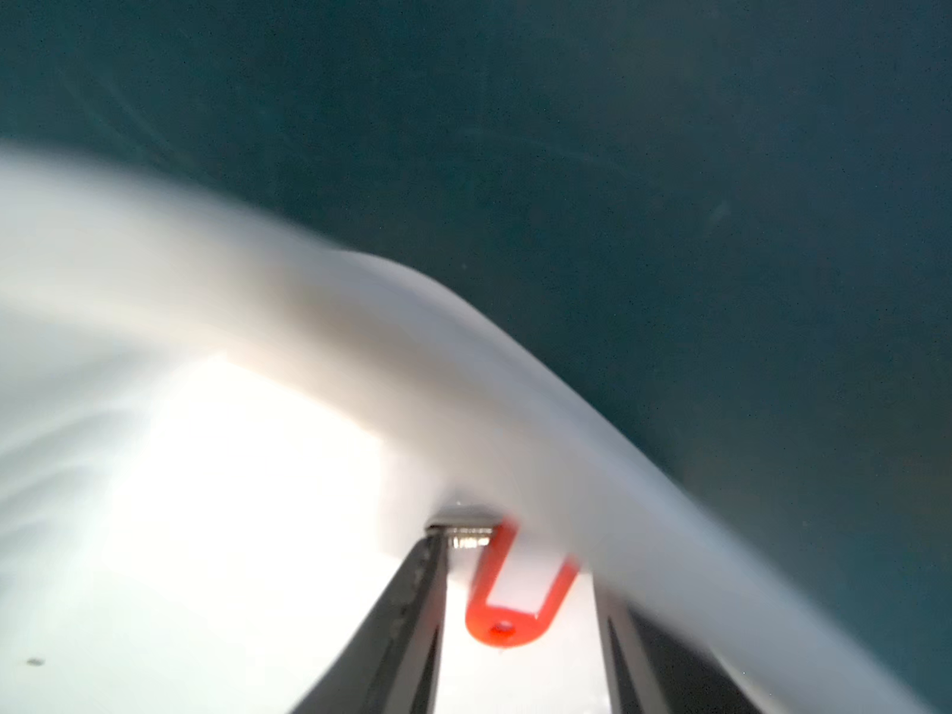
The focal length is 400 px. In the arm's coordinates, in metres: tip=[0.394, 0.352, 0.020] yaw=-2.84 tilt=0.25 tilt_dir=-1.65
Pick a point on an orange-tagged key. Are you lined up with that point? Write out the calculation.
Orange-tagged key: pixel (519, 597)
Spot straight below the gripper: (511, 576)
Error right in the image ≈ 0.002 m
Error up in the image ≈ -0.003 m
Image right, in the arm's axes = (cos(yaw), sin(yaw)) = (cos(-2.84), sin(-2.84)) = (-0.955, -0.297)
Image up, in the arm's axes = (-sin(yaw), cos(yaw)) = (0.297, -0.955)
Move = error right × image right + error up × image up = 0.002 × (-0.955, -0.297) + (-0.003) × (0.297, -0.955) = (-0.003, 0.002) m
New position = tip + move = (0.394, 0.352) + (-0.003, 0.002) = (0.391, 0.354) m
Length of the move = √((-0.003)² + 0.002²) = 0.004 m
Lined up (within 0.02 m)? 0.004 < 0.02, so yes
